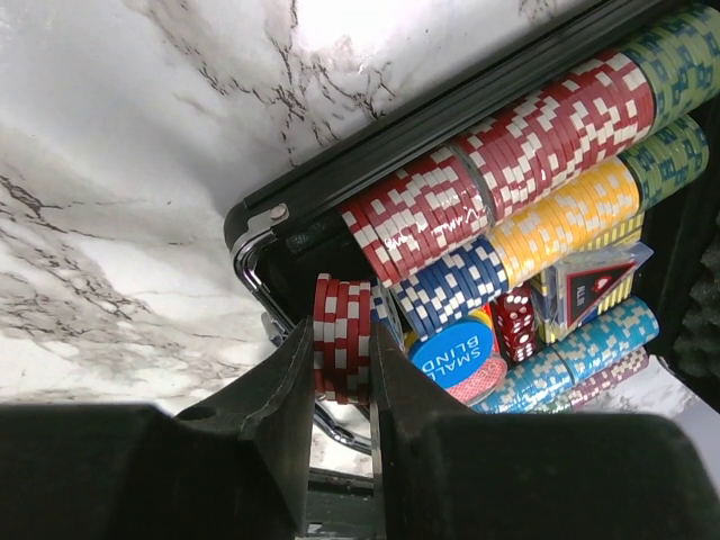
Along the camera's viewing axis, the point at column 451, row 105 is 0.153 metres out.
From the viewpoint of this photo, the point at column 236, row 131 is 0.153 metres away.
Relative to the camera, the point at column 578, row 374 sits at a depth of 0.289 metres.
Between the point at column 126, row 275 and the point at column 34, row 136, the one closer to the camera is the point at column 34, row 136.
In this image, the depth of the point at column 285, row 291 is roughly 0.162 metres.
